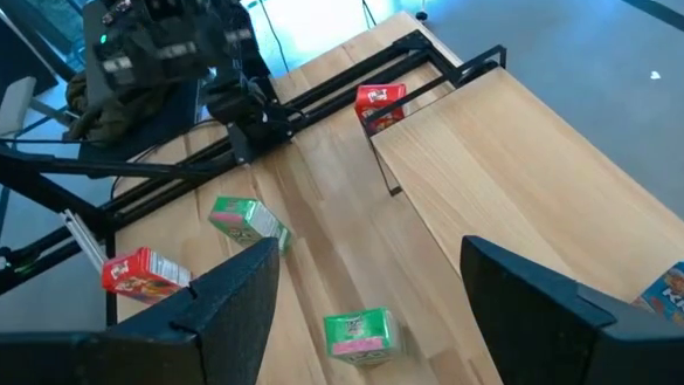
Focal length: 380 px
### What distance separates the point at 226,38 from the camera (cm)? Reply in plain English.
The scene depth at the point at 226,38 is 44.4 centimeters.

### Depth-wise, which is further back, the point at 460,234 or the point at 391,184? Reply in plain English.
Between the point at 460,234 and the point at 391,184, the one lying at greater depth is the point at 391,184.

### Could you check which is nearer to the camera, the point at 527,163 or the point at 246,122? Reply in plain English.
Of the point at 527,163 and the point at 246,122, the shallower in depth is the point at 527,163.

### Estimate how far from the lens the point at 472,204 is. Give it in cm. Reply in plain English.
Seen from the camera, the point at 472,204 lies at a depth of 41.3 centimeters.

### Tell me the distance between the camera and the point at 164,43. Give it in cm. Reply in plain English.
By my estimate, the point at 164,43 is 42.3 centimeters from the camera.

